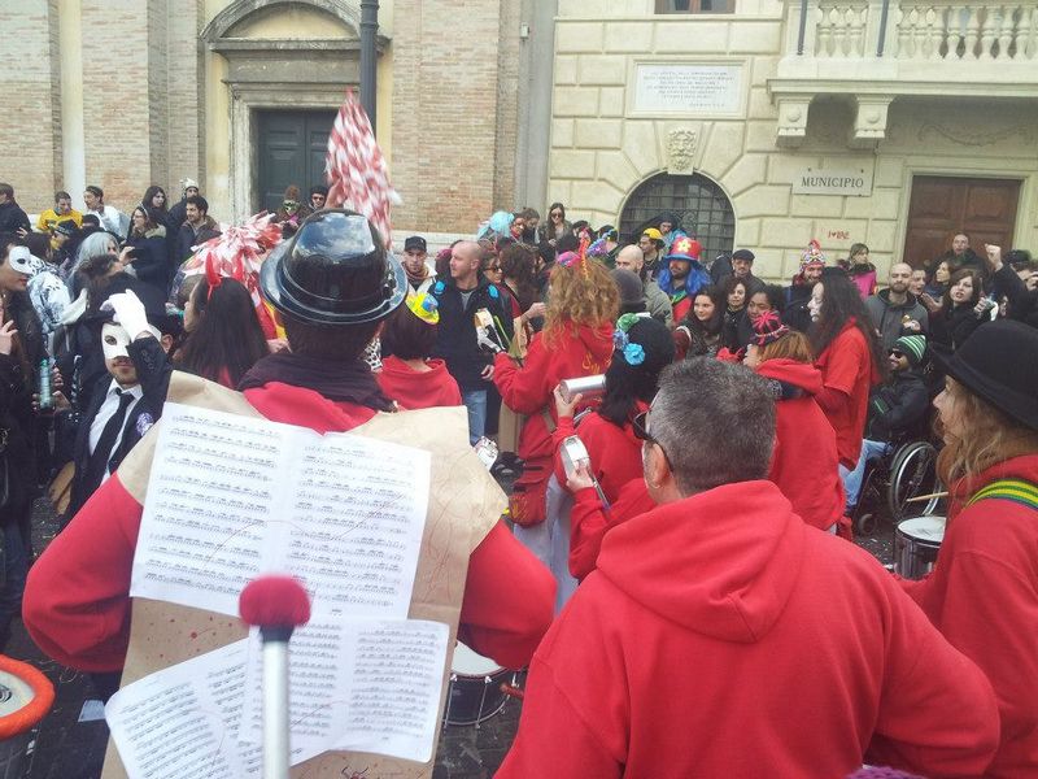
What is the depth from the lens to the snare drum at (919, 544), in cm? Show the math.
Edges: (918, 516), (918, 580)
Real size across the line of sight ~ 23.5 cm
Size in the image = 580 - 516 = 64 px
Focal length ~ 860 px
Depth = focal length * real size / size in the image = 860 * 23.5 / 64 = 315.8 cm
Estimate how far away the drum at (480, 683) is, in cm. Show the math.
Edges: (460, 642), (460, 726)
Real size across the line of sight ~ 29.8 cm
Size in the image = 726 - 642 = 84 px
Depth = focal length * real size / size in the image = 860 * 29.8 / 84 = 305.1 cm
